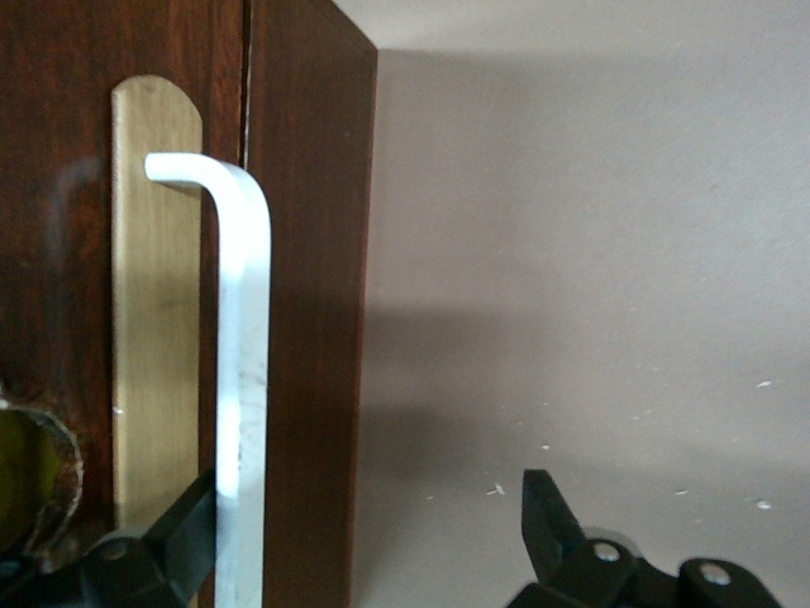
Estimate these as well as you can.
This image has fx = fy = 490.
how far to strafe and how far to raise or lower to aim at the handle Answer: left 3.4 cm and up 9.5 cm
